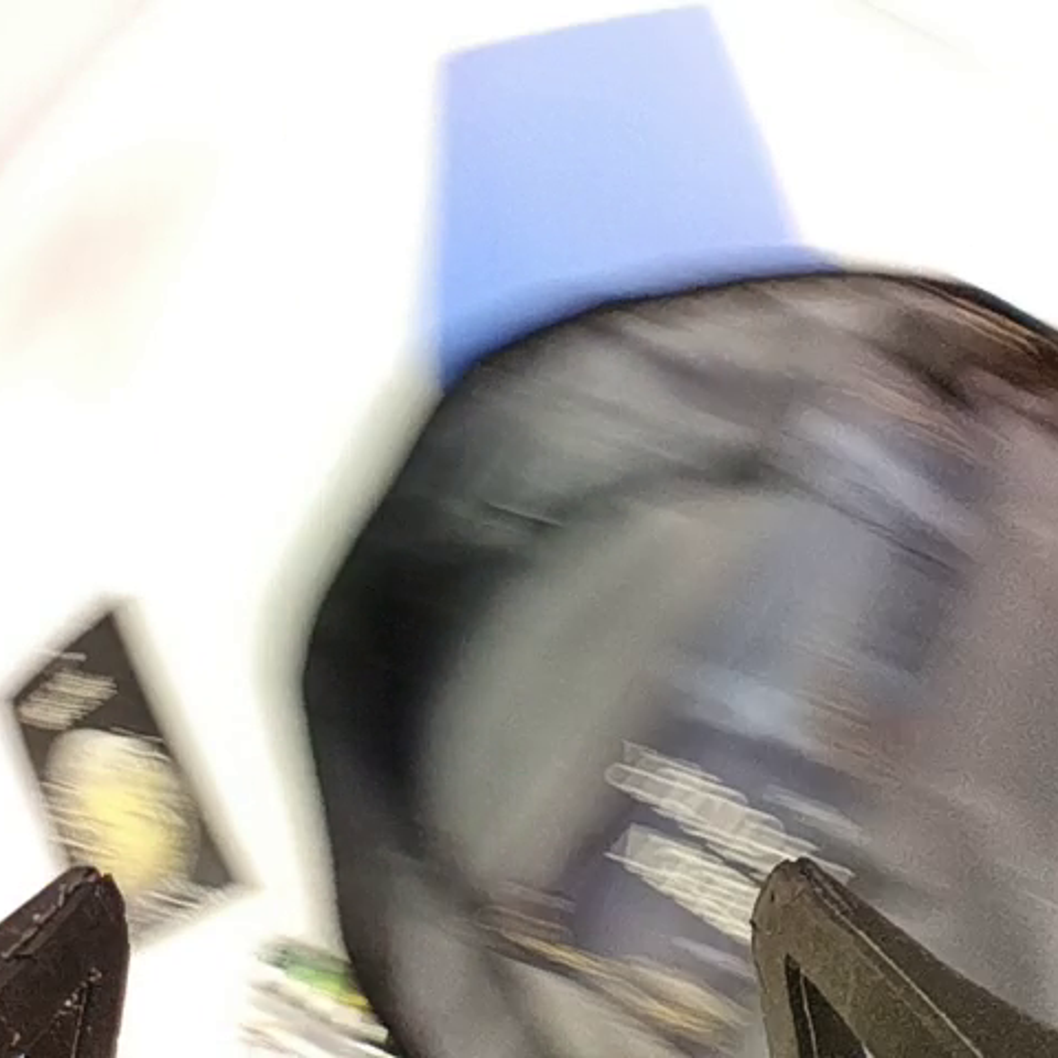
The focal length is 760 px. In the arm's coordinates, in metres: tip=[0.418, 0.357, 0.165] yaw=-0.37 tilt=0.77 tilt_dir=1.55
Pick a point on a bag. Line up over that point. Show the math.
Bag: pixel (743, 578)
Where the gripper would land: (589, 808)
Gap right in the picture ≈ 0.046 m
Gap up in the picture ≈ 0.063 m
Picture right, in the arm's axes = (cos(yaw), sin(yaw)) = (cos(-0.37), sin(-0.37)) = (0.932, -0.362)
Picture up, in the arm's axes = (-sin(yaw), cos(yaw)) = (0.362, 0.932)
Move = gap right × picture right + gap up × picture up = 0.046 × (0.932, -0.362) + 0.063 × (0.362, 0.932) = (0.066, 0.042) m
Goal = tip + move = (0.418, 0.357) + (0.066, 0.042) = (0.484, 0.399) m
Length of the move = √(0.066² + 0.042²) = 0.078 m
Lined up already (within 0.02 m)? 0.078 ≥ 0.02, so no
